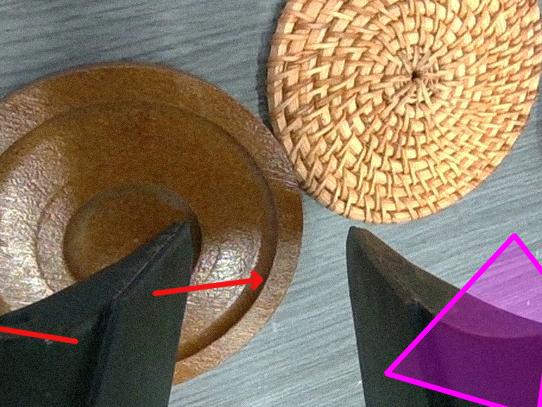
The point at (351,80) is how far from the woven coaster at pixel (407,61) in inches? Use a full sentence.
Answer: Between the woven coaster at pixel (407,61) and the point at (351,80), the distance is 0.8 inches.
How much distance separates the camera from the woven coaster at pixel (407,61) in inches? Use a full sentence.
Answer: The z-distance from the camera to the woven coaster at pixel (407,61) is 6.0 inches.
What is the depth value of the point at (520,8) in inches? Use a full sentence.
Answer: The camera is separated from the point at (520,8) by 6.2 inches.
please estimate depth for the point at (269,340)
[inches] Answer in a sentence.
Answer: The distance from the camera to the point at (269,340) comes out to 7.3 inches.
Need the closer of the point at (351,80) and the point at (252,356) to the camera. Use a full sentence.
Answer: Looking at the point at (351,80) and the point at (252,356), what sits nearer the lens is the point at (351,80).
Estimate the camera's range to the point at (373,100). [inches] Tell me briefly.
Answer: The point at (373,100) sits 6.1 inches from the camera.
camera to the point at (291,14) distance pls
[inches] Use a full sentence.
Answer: In camera coordinates, the point at (291,14) has a depth of 5.3 inches.
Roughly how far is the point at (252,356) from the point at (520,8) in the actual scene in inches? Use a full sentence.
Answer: A string stretched from the point at (252,356) to the point at (520,8) would measure 6.3 inches.
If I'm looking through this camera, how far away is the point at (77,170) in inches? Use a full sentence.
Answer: The camera is separated from the point at (77,170) by 5.1 inches.
